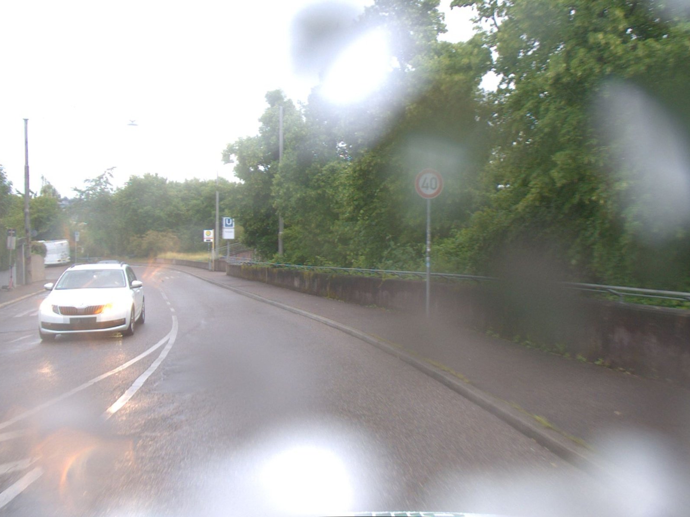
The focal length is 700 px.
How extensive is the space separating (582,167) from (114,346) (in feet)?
30.2

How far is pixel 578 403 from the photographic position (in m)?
6.98

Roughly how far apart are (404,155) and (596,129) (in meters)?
8.99

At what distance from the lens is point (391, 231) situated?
2141 centimetres

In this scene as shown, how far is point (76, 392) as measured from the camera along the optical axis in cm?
860

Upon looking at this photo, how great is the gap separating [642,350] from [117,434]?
19.3ft

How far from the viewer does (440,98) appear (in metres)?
13.1

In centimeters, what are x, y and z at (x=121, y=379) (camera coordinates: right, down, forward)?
(-306, 158, 968)

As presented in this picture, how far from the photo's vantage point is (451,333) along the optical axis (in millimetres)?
13123

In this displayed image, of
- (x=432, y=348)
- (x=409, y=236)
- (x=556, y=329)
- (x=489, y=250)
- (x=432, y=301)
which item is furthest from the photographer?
(x=409, y=236)

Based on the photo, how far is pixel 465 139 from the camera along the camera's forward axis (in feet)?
47.5

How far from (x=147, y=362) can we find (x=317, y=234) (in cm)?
1819

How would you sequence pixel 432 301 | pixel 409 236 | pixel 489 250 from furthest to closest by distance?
pixel 409 236 > pixel 489 250 > pixel 432 301

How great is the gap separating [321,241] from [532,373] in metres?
20.3

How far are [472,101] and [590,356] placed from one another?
6140mm

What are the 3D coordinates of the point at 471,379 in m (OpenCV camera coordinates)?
(1.53, 1.40, 8.39)

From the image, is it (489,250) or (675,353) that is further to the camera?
(489,250)

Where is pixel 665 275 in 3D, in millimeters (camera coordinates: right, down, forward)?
(4880, 250, 10413)

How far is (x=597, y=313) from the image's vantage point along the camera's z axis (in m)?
9.13

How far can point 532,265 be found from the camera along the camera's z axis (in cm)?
1423

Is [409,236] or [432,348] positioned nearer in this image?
[432,348]

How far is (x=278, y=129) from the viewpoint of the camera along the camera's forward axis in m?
34.7

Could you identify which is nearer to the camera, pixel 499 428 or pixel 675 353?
pixel 499 428
